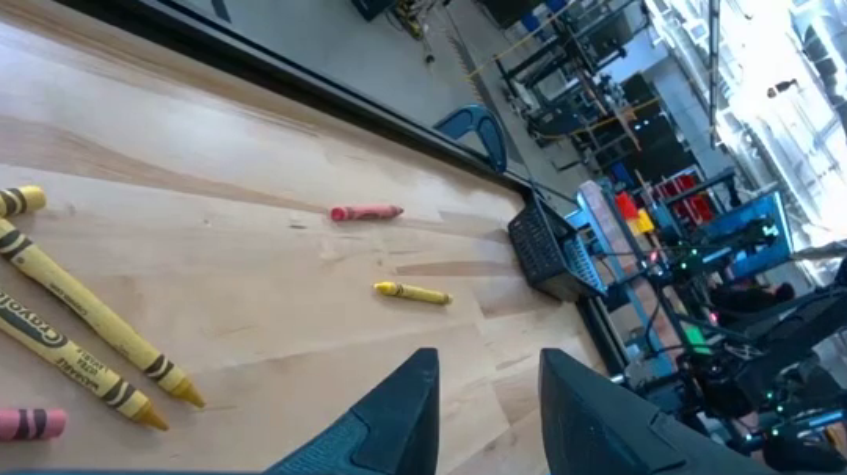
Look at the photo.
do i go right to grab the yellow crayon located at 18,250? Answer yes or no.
no
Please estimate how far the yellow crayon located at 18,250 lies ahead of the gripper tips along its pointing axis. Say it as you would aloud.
sixty-three millimetres
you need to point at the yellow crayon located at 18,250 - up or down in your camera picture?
up
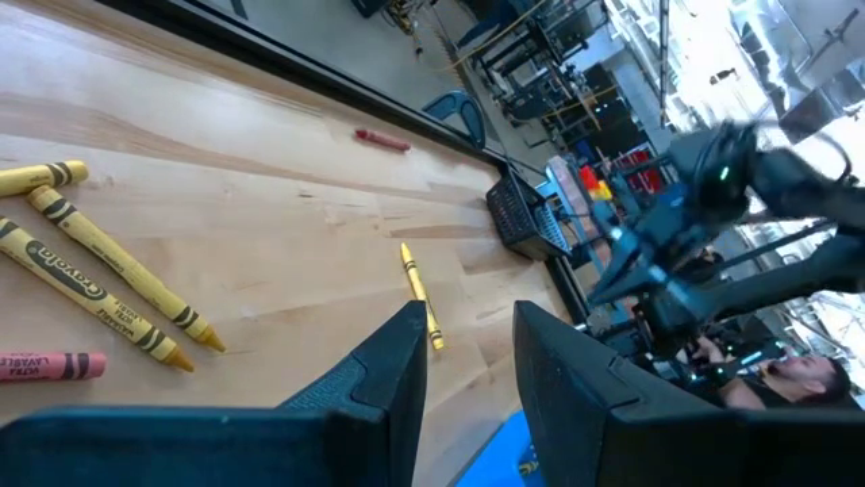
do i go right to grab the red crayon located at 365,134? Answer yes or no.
no
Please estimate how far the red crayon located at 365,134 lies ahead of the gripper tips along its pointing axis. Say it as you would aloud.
three hundred thirty-one millimetres
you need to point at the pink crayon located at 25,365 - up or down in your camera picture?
down
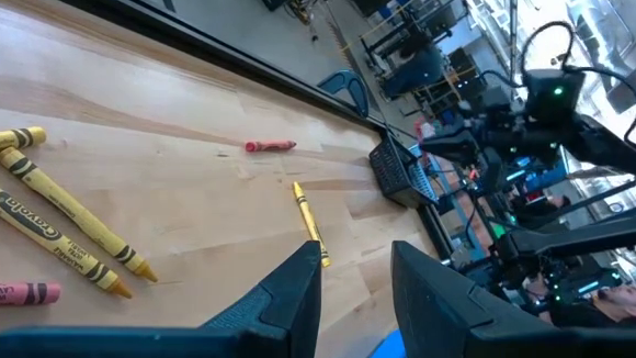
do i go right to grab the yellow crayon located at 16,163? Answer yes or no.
no
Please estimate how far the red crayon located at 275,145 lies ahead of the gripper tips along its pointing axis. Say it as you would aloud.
two hundred seventy-seven millimetres
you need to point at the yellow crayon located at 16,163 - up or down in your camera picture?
up
